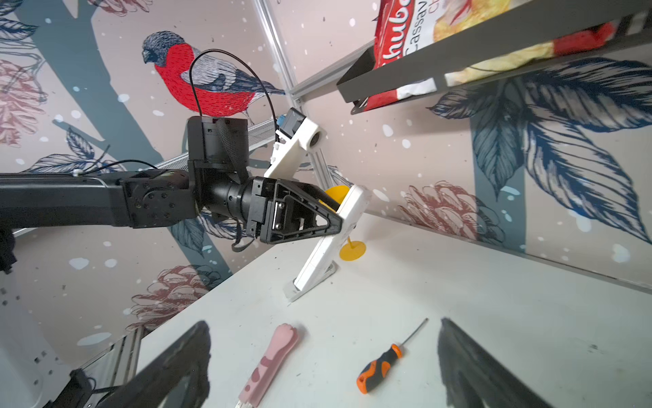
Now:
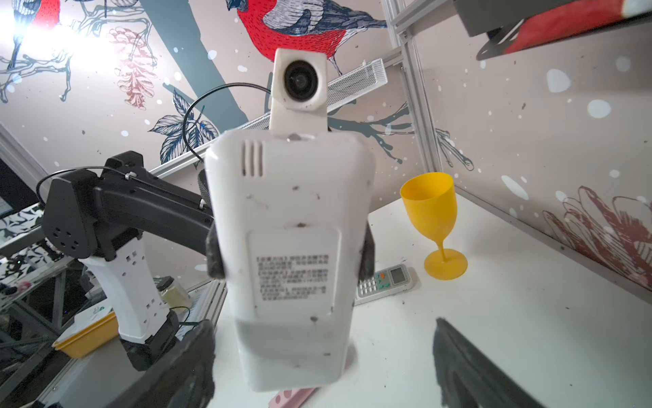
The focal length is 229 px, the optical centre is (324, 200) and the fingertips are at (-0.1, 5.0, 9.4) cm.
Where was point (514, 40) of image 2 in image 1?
[365, 105]
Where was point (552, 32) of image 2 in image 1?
[379, 103]
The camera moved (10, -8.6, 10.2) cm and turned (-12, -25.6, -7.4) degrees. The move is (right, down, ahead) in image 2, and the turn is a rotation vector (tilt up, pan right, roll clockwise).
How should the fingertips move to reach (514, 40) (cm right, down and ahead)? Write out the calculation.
In image 1: (365, 105)
Lens distortion: small, but non-square pixels can throw off triangulation
Depth by eye ≈ 19.1 cm
Right of the camera ≈ 15.8 cm
Down from the camera ≈ -12.6 cm
From the fingertips = (right, down, depth) - fingertips = (15.8, -12.6, 19.1) - (-0.1, 5.0, 9.4) = (15.9, -17.6, 9.7) cm
Would closing now pinch that exact spot? no
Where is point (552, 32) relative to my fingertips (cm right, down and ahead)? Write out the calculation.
In image 1: (379, 103)
Lens distortion: small, but non-square pixels can throw off triangulation
Depth by eye ≈ 16.1 cm
Right of the camera ≈ 16.0 cm
Down from the camera ≈ -11.1 cm
From the fingertips = (right, down, depth) - fingertips = (16.0, -11.1, 16.1) - (-0.1, 5.0, 9.4) = (16.1, -16.1, 6.7) cm
Would closing now pinch that exact spot? no
